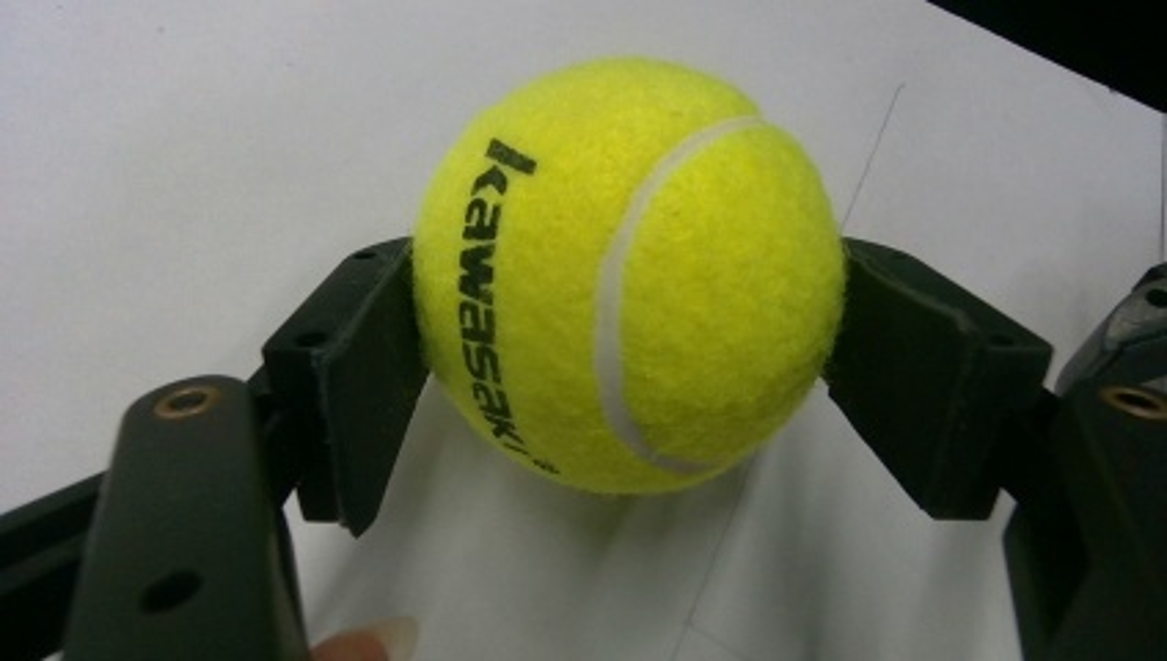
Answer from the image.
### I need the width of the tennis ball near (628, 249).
about 0.055 m

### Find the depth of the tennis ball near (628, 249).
about 0.064 m

